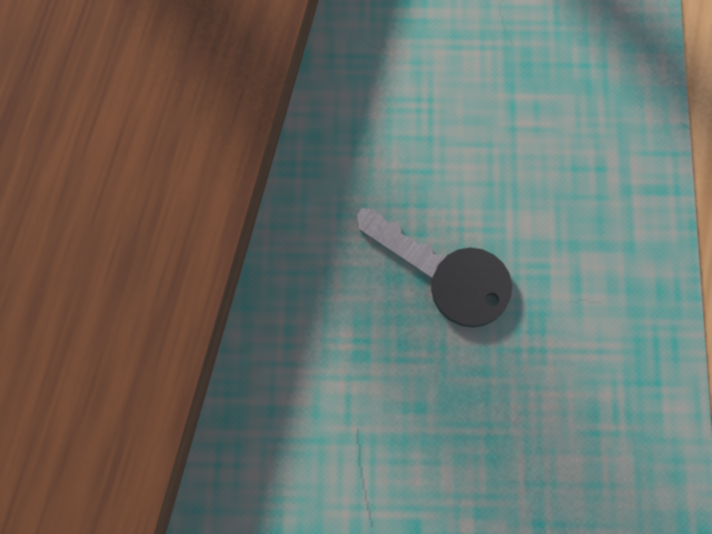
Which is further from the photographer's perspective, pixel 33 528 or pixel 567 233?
pixel 567 233

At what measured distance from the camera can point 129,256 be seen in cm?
29.5

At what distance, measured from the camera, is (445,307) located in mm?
307

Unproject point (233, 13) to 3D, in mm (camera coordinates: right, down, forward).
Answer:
(-36, -75, 315)

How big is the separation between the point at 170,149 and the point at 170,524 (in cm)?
10.5

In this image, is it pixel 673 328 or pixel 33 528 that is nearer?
pixel 33 528

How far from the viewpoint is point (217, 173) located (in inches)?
11.88

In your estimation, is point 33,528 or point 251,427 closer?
point 33,528

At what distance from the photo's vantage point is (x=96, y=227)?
297 mm

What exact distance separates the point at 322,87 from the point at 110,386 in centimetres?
11.2

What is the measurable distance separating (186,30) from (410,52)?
0.069 m

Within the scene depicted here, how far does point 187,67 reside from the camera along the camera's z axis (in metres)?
0.311

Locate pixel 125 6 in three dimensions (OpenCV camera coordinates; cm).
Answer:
(-6.8, -7.7, 31.6)

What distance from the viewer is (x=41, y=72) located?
31.0 cm

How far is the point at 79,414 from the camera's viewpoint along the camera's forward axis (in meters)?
0.283

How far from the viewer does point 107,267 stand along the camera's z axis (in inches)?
11.59

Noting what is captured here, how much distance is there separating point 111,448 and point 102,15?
12.7 cm
